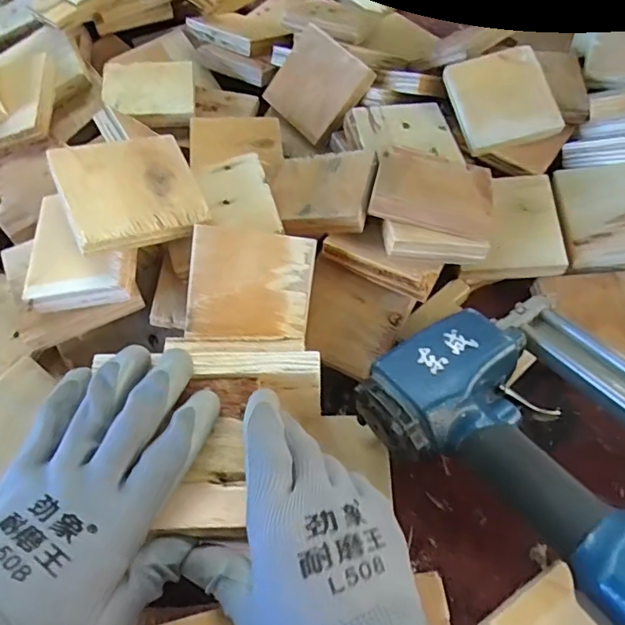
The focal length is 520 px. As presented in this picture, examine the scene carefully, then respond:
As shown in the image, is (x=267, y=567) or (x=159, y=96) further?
(x=159, y=96)

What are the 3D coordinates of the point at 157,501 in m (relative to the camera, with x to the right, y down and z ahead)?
(-0.079, 0.097, 0.266)

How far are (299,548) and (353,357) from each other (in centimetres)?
17.5

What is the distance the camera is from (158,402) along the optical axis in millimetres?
292

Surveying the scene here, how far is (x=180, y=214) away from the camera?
36.3cm

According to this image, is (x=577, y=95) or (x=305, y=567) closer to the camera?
(x=305, y=567)

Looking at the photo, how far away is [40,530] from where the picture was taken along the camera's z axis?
0.242m

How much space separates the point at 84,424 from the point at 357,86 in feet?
1.229

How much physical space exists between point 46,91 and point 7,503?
361 millimetres

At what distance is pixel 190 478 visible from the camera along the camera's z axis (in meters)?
0.288

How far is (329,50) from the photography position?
0.492m

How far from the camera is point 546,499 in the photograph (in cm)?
28.9

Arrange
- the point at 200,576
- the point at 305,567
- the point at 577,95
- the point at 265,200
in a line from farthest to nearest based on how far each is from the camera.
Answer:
1. the point at 577,95
2. the point at 265,200
3. the point at 200,576
4. the point at 305,567

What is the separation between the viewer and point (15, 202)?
0.423m

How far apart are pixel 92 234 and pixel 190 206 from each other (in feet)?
0.230

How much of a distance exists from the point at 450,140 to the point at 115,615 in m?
0.429

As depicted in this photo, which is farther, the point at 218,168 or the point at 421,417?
the point at 218,168

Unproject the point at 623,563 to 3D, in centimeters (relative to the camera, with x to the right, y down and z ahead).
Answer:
(15.2, 12.2, 25.3)

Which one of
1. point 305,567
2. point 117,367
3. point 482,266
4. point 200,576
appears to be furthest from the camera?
point 482,266

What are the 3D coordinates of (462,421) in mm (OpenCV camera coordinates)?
(92, 67, 317)

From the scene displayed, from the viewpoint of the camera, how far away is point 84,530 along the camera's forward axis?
0.246 m

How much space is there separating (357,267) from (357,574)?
22.2 centimetres

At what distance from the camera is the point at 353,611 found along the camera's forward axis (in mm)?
219
